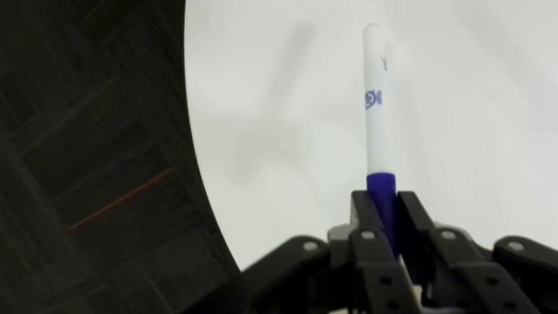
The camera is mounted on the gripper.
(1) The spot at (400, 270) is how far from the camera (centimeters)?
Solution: Maybe 10.0 centimeters.
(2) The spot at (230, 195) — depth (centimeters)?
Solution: Roughly 31.3 centimeters.
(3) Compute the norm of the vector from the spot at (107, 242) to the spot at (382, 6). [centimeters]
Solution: I get 172.4 centimeters.
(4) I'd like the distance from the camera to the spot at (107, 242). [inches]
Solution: 67.6 inches, roughly.
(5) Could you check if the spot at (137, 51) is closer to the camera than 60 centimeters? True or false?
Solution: False
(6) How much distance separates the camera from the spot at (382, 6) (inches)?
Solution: Its depth is about 9.2 inches.
